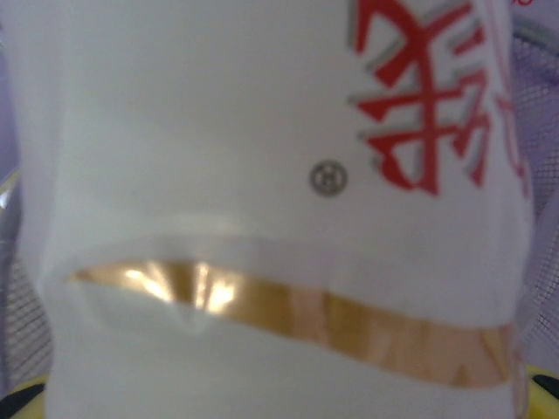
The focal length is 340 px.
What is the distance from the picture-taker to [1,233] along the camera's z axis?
9.5 cm
